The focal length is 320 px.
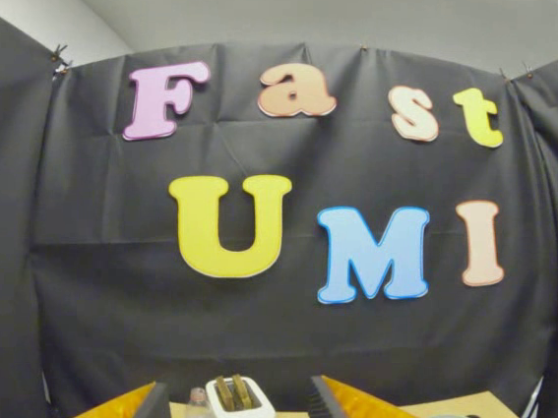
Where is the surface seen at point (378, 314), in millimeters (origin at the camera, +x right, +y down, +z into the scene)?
(323, 363, 903)

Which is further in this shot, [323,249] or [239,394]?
[323,249]

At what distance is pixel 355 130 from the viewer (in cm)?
98.9

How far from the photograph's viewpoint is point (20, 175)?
81.1 cm

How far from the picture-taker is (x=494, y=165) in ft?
3.29

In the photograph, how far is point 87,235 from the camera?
0.89 m

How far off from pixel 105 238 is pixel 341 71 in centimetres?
104.2

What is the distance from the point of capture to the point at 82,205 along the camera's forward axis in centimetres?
90.7

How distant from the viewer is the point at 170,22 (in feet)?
6.90

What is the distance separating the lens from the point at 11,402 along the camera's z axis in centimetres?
52.8

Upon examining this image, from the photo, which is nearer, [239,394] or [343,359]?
[239,394]

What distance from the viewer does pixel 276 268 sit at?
91.5 cm

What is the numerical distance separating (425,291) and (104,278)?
1046mm

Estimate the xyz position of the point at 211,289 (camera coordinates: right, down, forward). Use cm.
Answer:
(-20.2, 27.4, 89.5)

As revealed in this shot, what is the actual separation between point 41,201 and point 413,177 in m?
1.29

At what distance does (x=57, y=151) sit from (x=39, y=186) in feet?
0.52

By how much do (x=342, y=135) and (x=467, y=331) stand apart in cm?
88.0

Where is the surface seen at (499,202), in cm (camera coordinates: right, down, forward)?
(83.4, -6.2, 97.2)

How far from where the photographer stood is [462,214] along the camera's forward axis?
94.9 cm

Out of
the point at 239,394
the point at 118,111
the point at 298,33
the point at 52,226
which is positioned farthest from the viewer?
the point at 298,33

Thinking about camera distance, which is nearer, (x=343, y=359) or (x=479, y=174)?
(x=343, y=359)

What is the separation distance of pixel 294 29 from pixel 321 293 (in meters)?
2.41

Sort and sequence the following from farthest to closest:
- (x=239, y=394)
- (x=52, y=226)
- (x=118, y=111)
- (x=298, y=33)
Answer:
(x=298, y=33) > (x=118, y=111) > (x=52, y=226) > (x=239, y=394)
